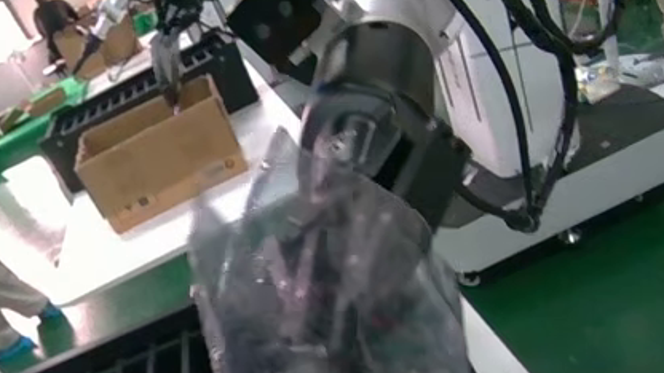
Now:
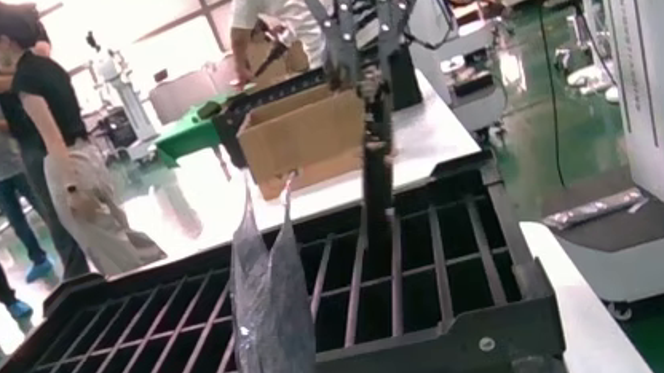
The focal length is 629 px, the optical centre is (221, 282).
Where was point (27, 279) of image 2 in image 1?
out of view
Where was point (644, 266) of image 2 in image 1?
[485, 237]
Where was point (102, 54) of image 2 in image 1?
out of view
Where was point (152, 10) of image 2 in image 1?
out of view
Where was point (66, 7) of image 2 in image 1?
out of view
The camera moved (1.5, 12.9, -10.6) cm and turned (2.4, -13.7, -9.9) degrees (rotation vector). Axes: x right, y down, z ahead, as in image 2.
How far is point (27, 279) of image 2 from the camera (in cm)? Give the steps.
In image 1: out of view, so can't triangulate
Depth by eye ≈ 448.3 cm
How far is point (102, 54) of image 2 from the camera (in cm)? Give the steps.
In image 1: out of view, so can't triangulate
Depth by eye ≈ 639.3 cm
